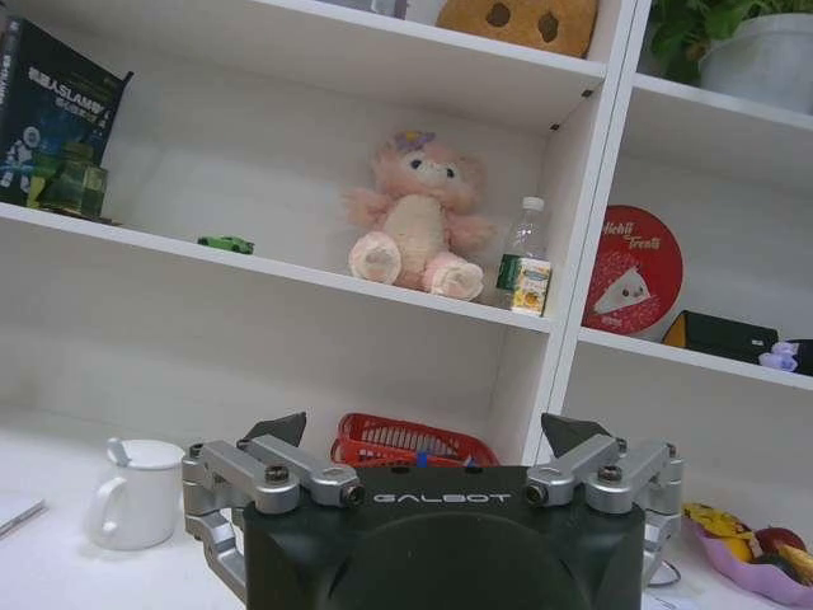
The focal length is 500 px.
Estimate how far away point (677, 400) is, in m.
0.912
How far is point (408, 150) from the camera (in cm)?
80.8
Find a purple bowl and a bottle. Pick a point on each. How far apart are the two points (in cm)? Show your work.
Purple bowl: pixel (766, 578), depth ≈ 73.4 cm
Bottle: pixel (524, 278), depth ≈ 70.5 cm
Difference across the image ≈ 57.9 cm
Depth difference = 73.4 - 70.5 = 2.9 cm
Distance = √(difference across the image² + depth difference²) = √(57.9² + 2.9²) = 58.0 cm
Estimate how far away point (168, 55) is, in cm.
86.9
